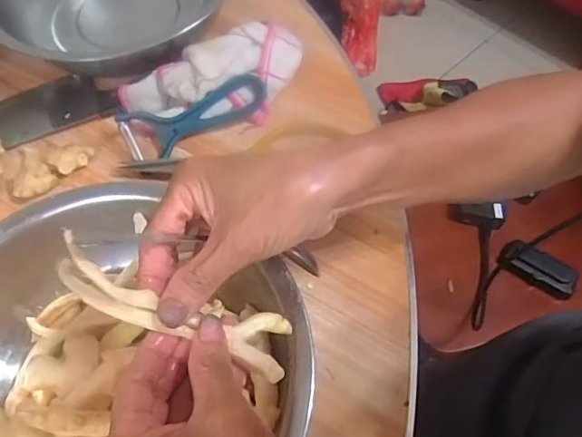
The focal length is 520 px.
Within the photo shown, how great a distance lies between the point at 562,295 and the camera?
29.52 inches

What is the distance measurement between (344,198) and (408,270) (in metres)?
0.162

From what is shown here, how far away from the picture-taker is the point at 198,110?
0.513 metres

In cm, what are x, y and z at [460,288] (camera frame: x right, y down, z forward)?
(24.7, 10.2, 75.6)

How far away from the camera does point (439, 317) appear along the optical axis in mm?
756

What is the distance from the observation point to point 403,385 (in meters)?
0.397

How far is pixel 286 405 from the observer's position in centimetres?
35.0

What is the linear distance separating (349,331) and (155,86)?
305 millimetres

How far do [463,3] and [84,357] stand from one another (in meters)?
1.624

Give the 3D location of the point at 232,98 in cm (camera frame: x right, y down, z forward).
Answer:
(-5.8, -11.8, 51.3)

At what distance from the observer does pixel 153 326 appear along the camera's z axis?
29.2 centimetres

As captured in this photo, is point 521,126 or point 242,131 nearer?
point 521,126

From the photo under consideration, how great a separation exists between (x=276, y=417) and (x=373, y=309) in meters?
0.129

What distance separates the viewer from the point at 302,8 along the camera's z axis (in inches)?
23.18

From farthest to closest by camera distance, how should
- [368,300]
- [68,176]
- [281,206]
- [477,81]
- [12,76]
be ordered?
1. [477,81]
2. [12,76]
3. [68,176]
4. [368,300]
5. [281,206]

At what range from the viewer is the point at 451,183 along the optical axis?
354 mm

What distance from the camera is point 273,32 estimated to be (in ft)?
1.735

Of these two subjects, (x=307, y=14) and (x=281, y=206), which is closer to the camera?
(x=281, y=206)

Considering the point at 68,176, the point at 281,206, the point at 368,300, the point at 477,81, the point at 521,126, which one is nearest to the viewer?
the point at 281,206

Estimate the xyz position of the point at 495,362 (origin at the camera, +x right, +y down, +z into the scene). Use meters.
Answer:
(0.195, 0.137, 0.497)

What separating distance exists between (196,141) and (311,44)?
0.161 meters

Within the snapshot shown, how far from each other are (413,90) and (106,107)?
41.17 inches

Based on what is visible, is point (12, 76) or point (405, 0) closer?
point (12, 76)
